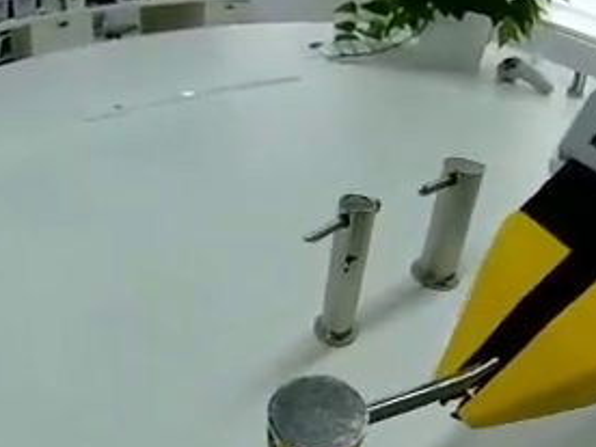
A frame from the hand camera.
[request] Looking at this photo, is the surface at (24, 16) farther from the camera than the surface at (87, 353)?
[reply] Yes
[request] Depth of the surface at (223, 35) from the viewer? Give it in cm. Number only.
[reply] 98.9
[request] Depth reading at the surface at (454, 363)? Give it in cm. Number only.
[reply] 10.1
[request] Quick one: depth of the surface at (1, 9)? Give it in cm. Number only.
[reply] 360.8
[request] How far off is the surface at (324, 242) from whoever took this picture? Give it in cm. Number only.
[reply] 25.4
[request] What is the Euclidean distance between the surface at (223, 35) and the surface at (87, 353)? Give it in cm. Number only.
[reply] 95.9
